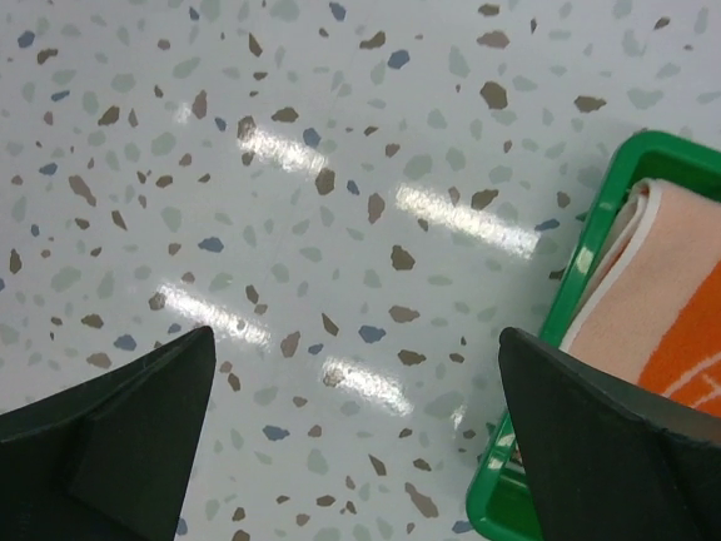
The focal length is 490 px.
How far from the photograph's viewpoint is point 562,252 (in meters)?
0.330

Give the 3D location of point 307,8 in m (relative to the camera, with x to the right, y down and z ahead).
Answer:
(-0.038, -0.188, 0.355)

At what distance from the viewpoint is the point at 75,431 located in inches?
3.01

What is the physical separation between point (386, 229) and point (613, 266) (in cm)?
14.7

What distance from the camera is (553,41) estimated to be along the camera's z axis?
330mm

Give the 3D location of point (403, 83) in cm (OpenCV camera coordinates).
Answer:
(3.0, -13.0, 34.5)

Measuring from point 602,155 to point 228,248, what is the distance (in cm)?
26.7

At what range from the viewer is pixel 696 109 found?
318 millimetres

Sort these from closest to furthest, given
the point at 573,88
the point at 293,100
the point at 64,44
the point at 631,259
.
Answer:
1. the point at 631,259
2. the point at 573,88
3. the point at 293,100
4. the point at 64,44

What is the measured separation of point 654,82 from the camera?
32.1cm

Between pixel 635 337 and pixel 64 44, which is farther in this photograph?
pixel 64 44

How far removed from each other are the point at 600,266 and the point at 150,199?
0.312 m

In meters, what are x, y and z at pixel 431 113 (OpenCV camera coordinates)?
(0.049, -0.109, 0.342)

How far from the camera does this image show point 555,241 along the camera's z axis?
1.085 feet

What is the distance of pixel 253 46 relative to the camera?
1.182ft

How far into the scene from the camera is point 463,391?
339mm

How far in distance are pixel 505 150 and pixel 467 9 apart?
101 mm

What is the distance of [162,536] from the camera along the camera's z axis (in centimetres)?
10.8

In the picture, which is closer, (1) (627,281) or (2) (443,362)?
(1) (627,281)

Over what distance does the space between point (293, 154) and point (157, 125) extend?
109 mm

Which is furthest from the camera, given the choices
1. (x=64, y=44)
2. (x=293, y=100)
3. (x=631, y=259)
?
(x=64, y=44)

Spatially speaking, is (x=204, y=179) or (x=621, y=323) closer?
(x=621, y=323)

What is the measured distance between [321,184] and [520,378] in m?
0.250
